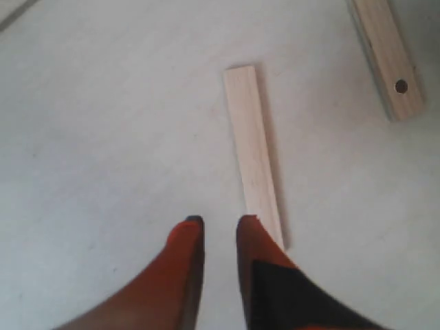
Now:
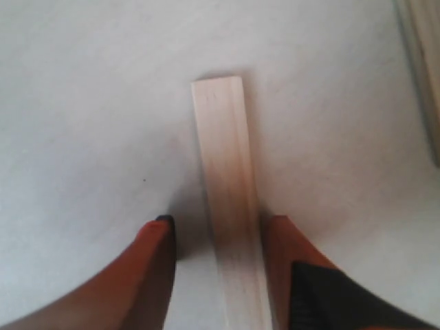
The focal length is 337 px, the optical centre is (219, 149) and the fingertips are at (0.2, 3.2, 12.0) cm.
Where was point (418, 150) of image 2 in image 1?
[375, 109]
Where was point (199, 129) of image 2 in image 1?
[229, 105]
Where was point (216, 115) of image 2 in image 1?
[240, 93]
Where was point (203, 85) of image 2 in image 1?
[231, 73]
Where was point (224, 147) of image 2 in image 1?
[246, 118]
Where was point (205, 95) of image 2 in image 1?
[232, 80]
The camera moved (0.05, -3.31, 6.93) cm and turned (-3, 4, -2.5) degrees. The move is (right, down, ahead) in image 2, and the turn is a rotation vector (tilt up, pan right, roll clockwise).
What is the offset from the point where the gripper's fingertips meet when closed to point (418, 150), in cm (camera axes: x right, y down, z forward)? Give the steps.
Same point in image 1: (375, 109)
Lens distortion: small
With the camera's turn undone = (375, 109) rotated by (3, -4, 2.5) degrees = (350, 99)
Parallax in x = 350 − 418 = -68 px
Pixels from centre = 350 − 219 = 131 px
Depth = (focal length × move right − pixels from centre × move ahead) ÷ parallax = (337 × 0.05 − 131 × 6.93) ÷ (-68) = (16.85 − 907.83) ÷ (-68) = -890.98 ÷ (-68) = 13.1 cm
Right of the camera = (x − centre x) × depth ÷ focal length = (418 − 219) × 13.1 ÷ 337 = 7.7 cm
Down from the camera = (y − centre y) × depth ÷ focal length = (150 − 149) × 13.1 ÷ 337 = 0.0 cm
From the fingertips = (right, down, depth) − fingertips = (7.7, 0.0, 13.1) − (0.2, 3.2, 12.0) = (7.5, -3.2, 1.1) cm
Would closing now pinch that exact spot? no
